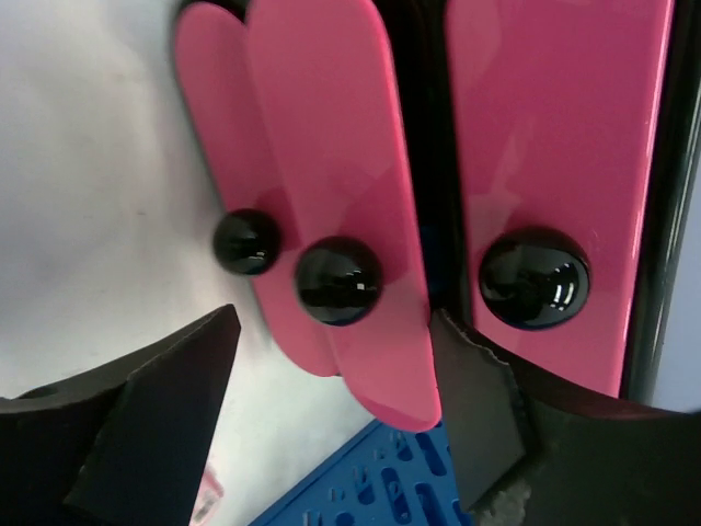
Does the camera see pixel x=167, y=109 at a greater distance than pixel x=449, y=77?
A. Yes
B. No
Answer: A
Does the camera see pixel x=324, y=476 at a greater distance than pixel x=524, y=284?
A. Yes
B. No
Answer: A
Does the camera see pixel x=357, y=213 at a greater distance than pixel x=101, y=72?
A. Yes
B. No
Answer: B
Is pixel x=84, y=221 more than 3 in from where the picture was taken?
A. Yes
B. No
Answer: A
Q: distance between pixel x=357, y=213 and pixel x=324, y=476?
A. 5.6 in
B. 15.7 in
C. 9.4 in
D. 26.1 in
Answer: C
